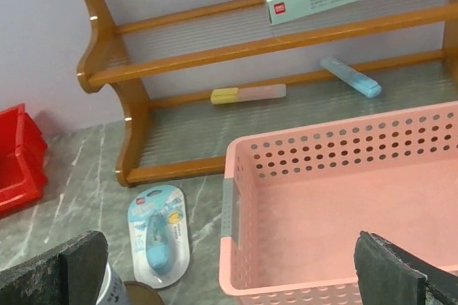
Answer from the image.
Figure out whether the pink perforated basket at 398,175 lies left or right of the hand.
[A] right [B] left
A
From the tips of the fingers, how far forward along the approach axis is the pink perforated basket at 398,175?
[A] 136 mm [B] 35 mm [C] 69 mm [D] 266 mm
D
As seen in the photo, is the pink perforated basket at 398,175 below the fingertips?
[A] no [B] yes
A
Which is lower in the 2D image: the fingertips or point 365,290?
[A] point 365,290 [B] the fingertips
A
